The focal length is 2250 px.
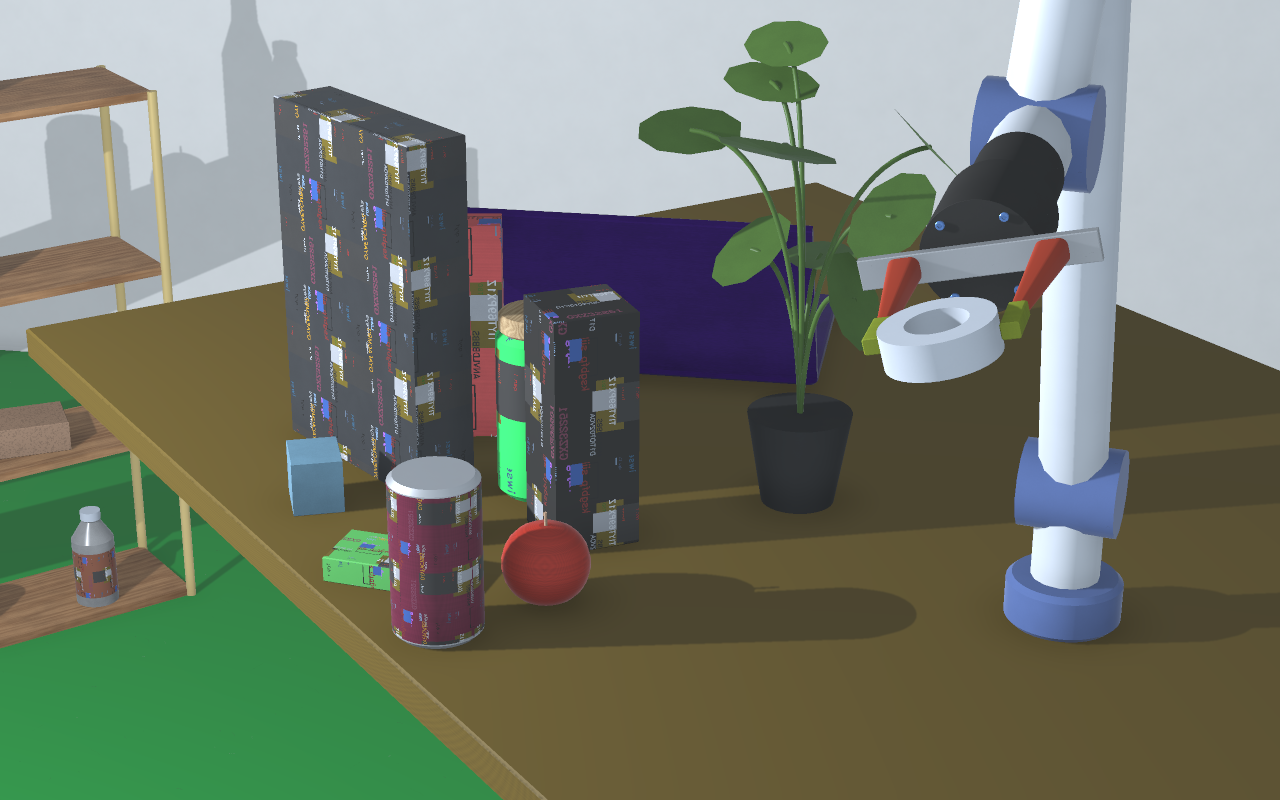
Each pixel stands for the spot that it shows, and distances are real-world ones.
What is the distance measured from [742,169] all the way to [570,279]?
2.110 meters

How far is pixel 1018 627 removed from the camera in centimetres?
160.4

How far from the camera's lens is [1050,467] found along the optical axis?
1558mm

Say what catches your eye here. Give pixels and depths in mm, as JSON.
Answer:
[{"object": "box", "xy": [375, 278], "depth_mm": 1774}]

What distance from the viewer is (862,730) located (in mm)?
1477

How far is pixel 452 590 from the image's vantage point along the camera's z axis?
1560 mm

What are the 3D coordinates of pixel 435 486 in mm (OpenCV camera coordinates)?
(-140, 59, 1538)

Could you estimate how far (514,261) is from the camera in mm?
1969

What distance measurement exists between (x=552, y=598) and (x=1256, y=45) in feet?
8.453

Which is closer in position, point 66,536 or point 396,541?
point 396,541

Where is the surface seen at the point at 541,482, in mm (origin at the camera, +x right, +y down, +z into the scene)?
(-75, 63, 1726)

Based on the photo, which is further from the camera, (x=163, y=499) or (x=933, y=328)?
(x=163, y=499)

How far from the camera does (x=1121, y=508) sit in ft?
5.213

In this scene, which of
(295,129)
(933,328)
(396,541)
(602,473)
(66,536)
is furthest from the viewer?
(66,536)

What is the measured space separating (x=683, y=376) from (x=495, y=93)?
6.896 ft

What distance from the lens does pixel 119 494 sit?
3801 mm

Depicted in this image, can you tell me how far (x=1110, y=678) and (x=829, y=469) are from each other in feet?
1.052

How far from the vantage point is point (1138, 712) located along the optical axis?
1500mm
